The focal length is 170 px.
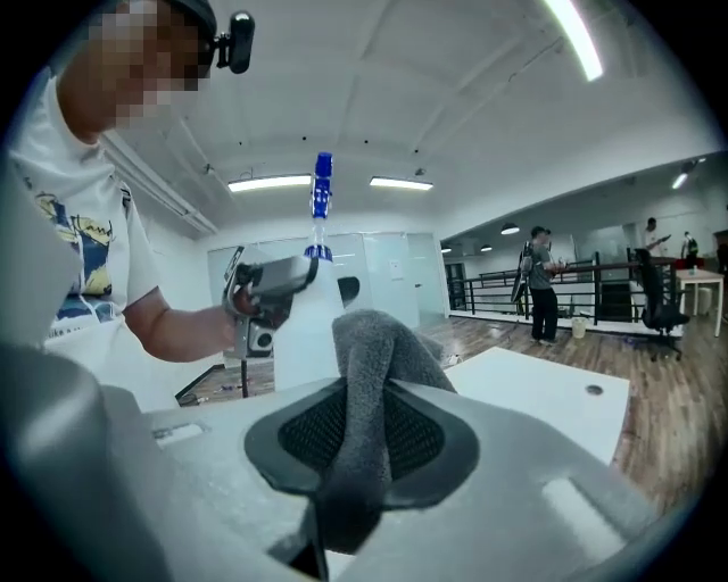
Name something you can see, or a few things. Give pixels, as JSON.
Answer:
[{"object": "bottle", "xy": [305, 324]}]

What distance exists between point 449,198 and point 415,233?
122.0 centimetres

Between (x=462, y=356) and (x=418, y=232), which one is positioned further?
(x=418, y=232)

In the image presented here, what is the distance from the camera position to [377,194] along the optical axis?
3769 mm

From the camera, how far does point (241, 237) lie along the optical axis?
2891mm

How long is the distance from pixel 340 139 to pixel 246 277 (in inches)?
132.05

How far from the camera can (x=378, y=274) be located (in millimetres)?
3769

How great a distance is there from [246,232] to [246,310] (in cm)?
375.4

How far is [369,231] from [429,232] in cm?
169.9

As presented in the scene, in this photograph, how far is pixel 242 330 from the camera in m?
0.168

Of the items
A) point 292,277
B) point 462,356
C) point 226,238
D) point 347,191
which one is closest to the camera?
point 292,277

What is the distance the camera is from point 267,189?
2.963m

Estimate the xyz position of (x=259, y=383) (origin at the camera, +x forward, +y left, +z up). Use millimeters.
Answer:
(2045, 1519, -1316)

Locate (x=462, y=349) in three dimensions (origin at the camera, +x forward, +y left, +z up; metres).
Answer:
(2.370, -1.477, -0.895)

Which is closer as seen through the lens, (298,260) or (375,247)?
(298,260)

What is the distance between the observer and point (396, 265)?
3.918 meters

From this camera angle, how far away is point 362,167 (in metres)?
3.064

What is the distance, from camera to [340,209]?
11.576 ft
